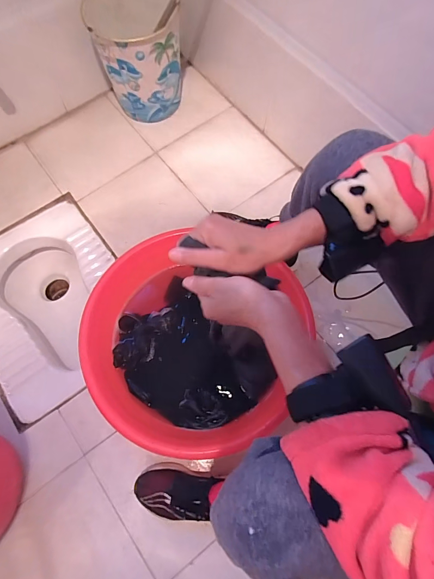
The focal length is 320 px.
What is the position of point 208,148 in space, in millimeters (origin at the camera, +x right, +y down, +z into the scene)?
(-29, -449, 1055)

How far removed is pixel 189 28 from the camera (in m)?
1.019

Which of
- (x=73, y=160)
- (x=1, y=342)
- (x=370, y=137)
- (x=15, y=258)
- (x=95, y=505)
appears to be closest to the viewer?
(x=370, y=137)

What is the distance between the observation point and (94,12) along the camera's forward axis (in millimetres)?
923

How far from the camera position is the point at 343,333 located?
0.812 m

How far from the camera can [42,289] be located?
105.5cm

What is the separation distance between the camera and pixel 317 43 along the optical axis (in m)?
0.737

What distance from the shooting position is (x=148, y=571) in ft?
2.063

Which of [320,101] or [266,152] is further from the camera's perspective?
[266,152]

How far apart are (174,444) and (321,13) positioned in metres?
0.919

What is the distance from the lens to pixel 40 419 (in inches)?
28.81

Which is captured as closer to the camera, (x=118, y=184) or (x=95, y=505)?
(x=95, y=505)

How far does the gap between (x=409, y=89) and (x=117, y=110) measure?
847 millimetres

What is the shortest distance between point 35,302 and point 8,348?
25.8 cm

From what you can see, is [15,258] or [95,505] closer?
[95,505]

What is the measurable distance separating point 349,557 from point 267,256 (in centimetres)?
26.3

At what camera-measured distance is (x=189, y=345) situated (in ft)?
2.406

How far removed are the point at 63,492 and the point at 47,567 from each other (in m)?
0.136

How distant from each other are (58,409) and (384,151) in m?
0.803

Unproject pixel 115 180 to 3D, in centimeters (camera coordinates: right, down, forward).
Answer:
(-31.1, -32.8, 99.0)

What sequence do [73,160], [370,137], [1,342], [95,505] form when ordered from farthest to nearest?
1. [73,160]
2. [1,342]
3. [95,505]
4. [370,137]

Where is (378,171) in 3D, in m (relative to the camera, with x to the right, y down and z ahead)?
(0.168, -0.122, 0.345)

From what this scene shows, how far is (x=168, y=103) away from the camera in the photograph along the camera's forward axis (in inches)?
41.28
